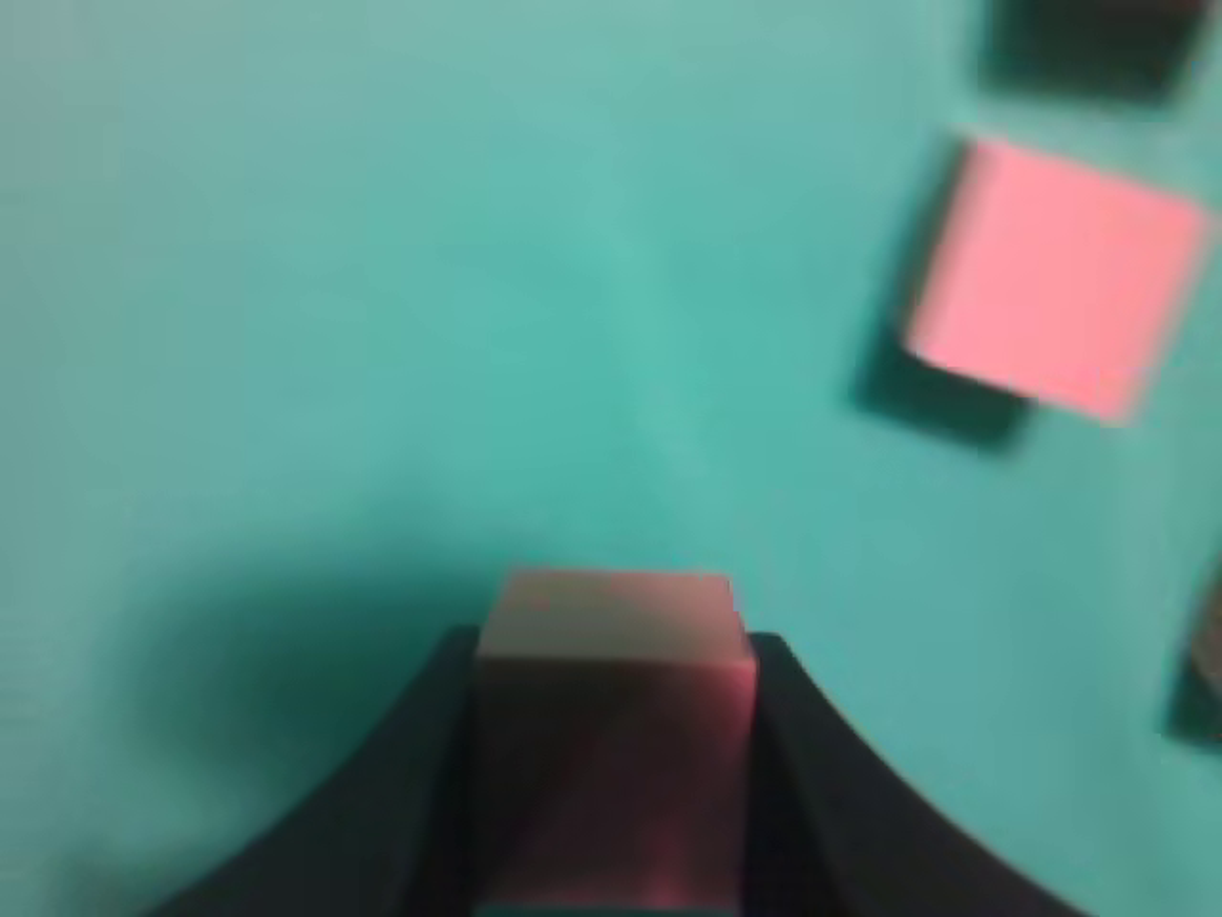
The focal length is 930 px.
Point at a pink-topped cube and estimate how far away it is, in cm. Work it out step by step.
Position in the image: (1062, 268)
Opposite edges: (1020, 393), (1096, 171)
Span in the image = sqrt((1096 - 1020)^2 + (393 - 171)^2) = 235 px
Physical span: about 3.5 cm
Distance = focal length * physical span / span in the image = 930 * 3.5 / 235 = 13.9 cm
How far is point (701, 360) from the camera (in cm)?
18.1
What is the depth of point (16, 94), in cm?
17.6
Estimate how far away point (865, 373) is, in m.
0.18
